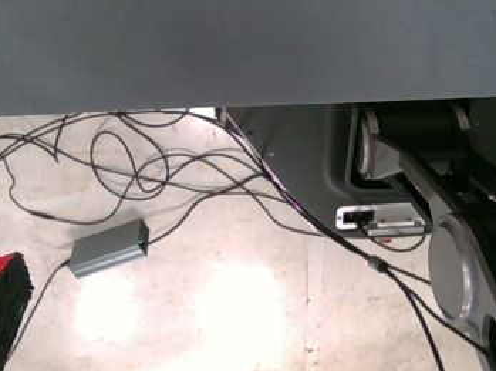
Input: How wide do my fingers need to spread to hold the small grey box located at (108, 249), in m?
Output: Approximately 0.099 m.
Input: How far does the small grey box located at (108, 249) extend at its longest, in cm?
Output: 22.4 cm.
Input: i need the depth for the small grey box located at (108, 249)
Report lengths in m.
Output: 1.423 m.
